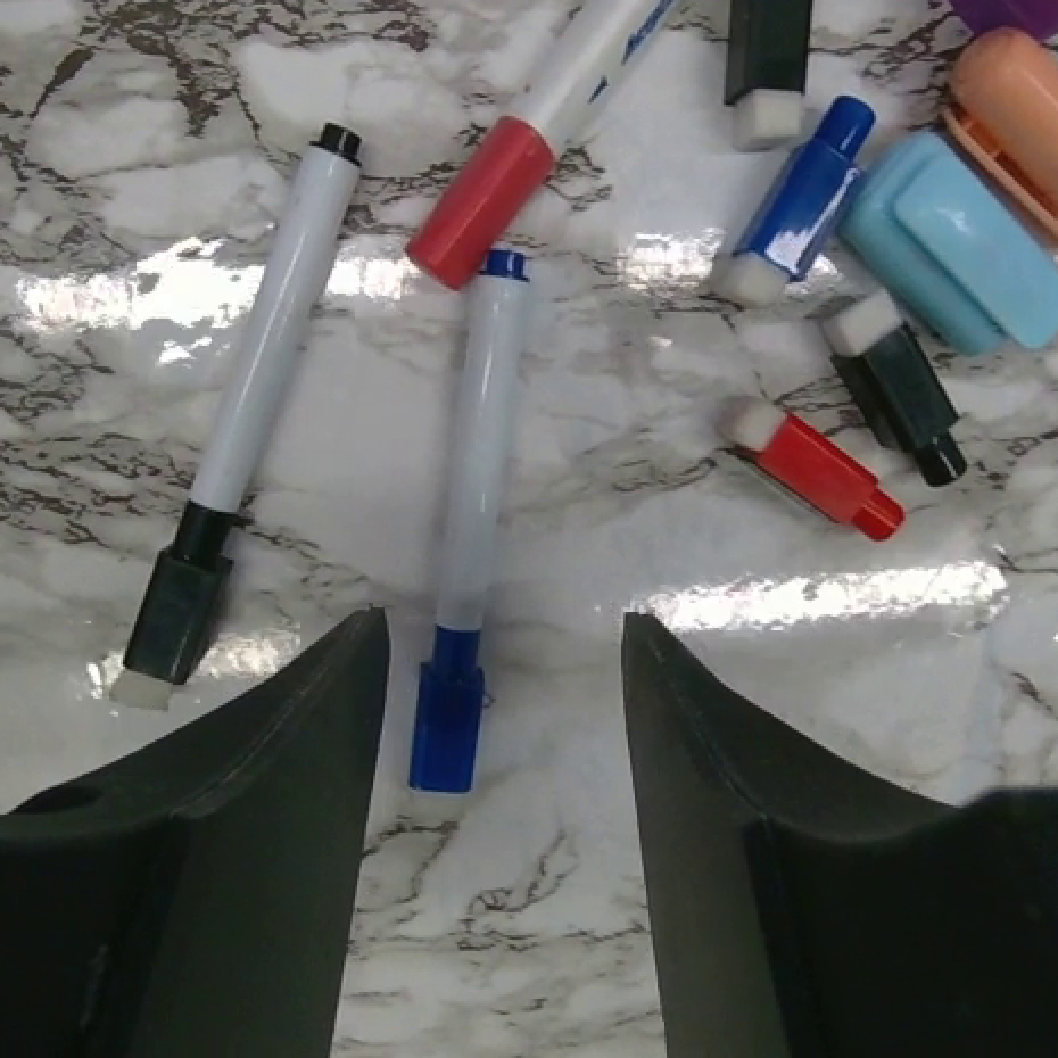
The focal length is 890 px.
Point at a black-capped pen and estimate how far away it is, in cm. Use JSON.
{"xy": [255, 399], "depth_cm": 16.1}
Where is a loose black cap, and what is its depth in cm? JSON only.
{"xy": [895, 387], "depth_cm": 17.0}
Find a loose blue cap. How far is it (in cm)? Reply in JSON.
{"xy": [804, 171], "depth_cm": 16.0}
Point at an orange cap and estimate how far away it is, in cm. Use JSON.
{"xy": [1050, 139], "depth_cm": 15.5}
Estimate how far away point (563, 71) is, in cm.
15.3
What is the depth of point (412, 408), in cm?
17.2
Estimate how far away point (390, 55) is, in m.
0.159
